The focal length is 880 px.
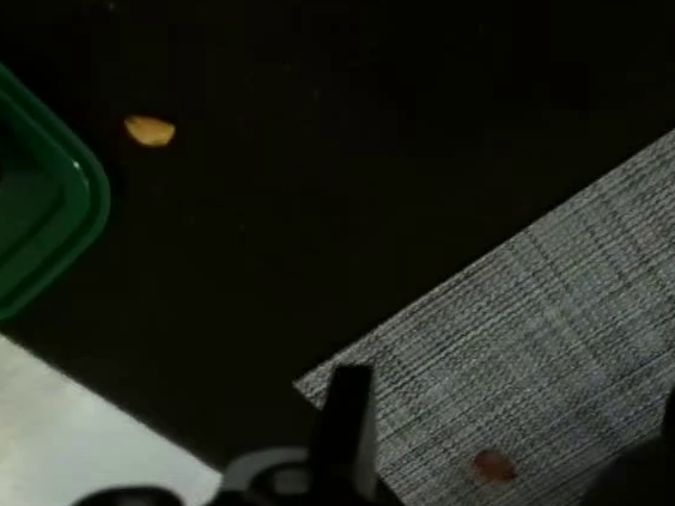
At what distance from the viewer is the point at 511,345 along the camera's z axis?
331mm

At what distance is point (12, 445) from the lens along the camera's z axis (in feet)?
1.171

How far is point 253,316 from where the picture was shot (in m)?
0.340

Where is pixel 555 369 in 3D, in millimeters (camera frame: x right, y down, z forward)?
(85, 45, 332)

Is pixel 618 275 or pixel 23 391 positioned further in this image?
pixel 23 391

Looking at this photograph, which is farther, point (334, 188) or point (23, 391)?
point (23, 391)

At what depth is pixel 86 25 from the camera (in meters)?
0.309

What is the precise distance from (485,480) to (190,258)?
0.148m

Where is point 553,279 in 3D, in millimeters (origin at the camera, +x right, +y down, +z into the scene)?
(80, 10, 319)

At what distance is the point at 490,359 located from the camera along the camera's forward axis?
334 millimetres

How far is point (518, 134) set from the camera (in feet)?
0.991

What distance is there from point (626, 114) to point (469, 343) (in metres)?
0.103

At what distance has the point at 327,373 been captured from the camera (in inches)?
13.49

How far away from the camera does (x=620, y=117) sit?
11.64 inches

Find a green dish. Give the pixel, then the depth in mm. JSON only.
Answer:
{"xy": [30, 241], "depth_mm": 335}

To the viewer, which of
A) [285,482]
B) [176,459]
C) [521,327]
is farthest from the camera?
[176,459]

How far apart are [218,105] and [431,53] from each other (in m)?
0.075

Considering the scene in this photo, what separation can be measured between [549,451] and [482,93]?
5.80 inches
